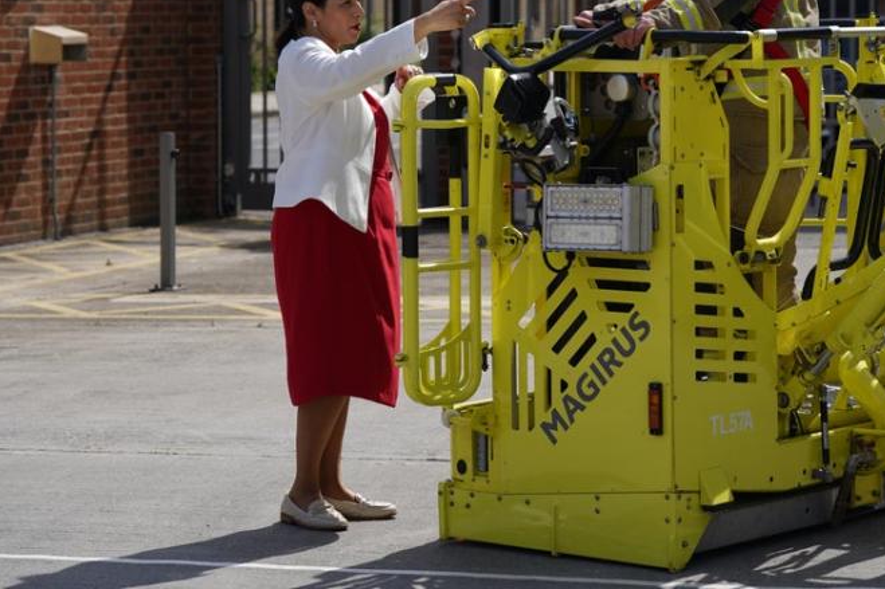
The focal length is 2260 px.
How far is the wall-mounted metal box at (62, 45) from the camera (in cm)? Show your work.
Edge pixels: (28, 44), (88, 44)
Real size ~ 40.9 cm
Size in pixels = 88 - 28 = 60 px
Depth = focal length * real size / size in pixels = 2260 * 40.9 / 60 = 1540.6 cm
